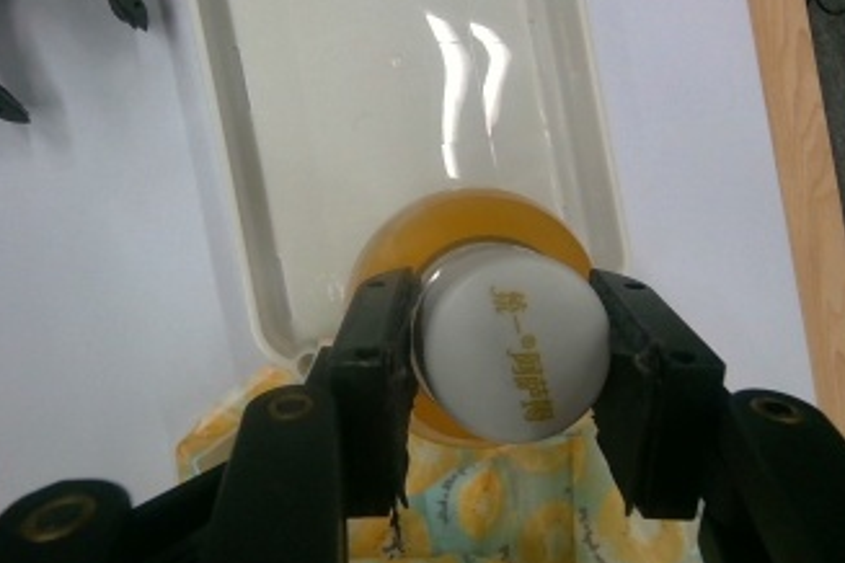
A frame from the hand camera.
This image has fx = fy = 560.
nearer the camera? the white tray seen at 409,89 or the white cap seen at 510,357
I'd say the white cap.
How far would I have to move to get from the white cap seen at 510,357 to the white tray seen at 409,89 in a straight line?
Close to 26.8cm.
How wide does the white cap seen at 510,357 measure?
3.0cm
